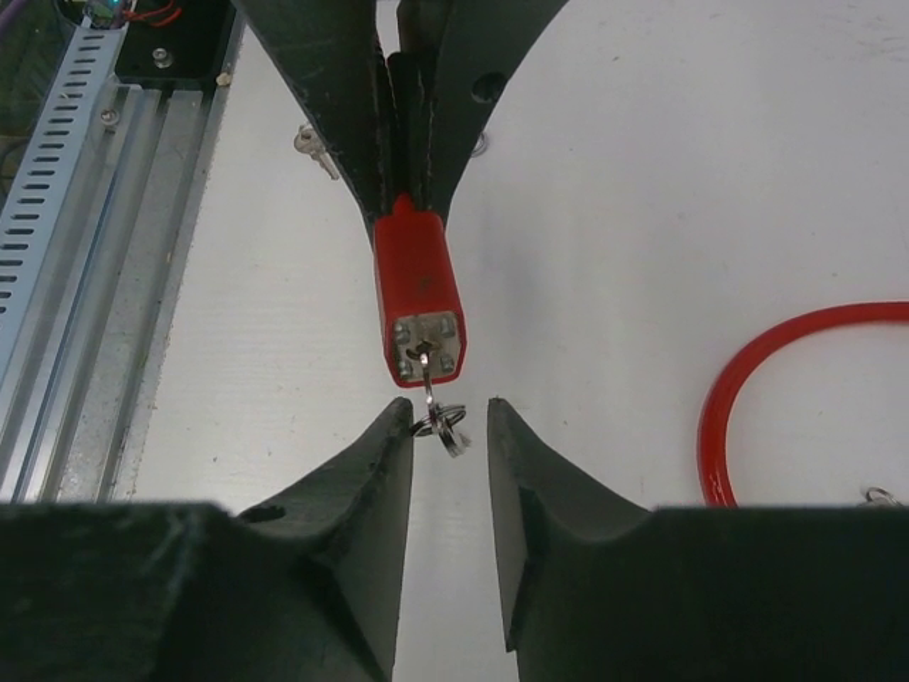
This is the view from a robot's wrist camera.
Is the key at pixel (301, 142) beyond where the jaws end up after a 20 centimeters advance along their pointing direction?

Yes.

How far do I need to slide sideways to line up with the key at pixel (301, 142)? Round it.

Left by 4 inches.

